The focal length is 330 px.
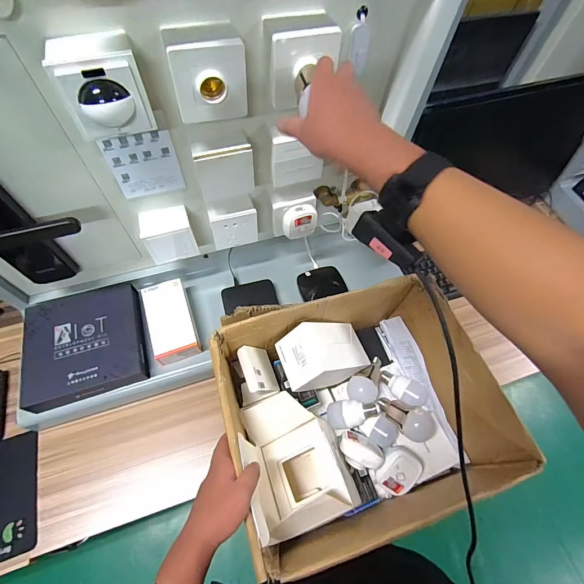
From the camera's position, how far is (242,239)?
657 mm

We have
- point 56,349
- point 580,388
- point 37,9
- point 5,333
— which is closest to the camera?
point 580,388

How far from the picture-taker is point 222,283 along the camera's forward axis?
30.03 inches

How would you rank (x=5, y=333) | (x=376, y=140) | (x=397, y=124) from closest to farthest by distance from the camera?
(x=376, y=140), (x=397, y=124), (x=5, y=333)

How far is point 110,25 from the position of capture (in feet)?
1.198

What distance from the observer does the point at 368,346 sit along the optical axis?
724 millimetres

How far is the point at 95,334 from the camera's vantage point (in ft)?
2.075

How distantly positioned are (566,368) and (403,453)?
41.6 cm

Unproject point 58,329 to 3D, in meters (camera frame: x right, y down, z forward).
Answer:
(-0.453, 0.072, 0.628)

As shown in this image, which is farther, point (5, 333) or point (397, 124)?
point (5, 333)

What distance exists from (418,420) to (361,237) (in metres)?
0.404

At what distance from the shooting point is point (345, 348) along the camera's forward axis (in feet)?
1.923

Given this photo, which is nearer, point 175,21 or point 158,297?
point 175,21

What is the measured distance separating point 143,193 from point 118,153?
7.8 centimetres

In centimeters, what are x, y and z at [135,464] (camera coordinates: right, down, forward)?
(-32.5, 35.8, 67.4)

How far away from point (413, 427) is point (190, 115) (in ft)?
1.972

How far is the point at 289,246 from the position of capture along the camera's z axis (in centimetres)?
77.5

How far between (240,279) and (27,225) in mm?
399

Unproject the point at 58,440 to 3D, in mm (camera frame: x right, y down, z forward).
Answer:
(-463, 294, 642)

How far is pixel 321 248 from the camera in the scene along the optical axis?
788 mm

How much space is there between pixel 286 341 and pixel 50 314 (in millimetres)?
472

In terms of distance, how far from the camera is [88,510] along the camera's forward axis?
608mm

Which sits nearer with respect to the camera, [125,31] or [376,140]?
[376,140]
